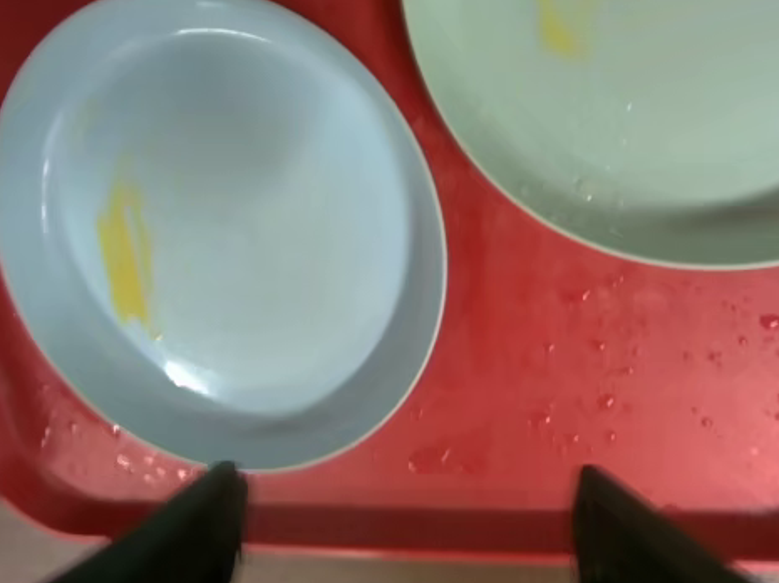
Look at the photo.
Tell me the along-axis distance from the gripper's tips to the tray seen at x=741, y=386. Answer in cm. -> 9.9 cm forward.
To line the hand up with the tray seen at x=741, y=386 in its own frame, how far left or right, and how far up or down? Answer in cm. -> Shift 12.6 cm right and 4.6 cm down.
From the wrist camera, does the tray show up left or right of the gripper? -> Right, that's it.
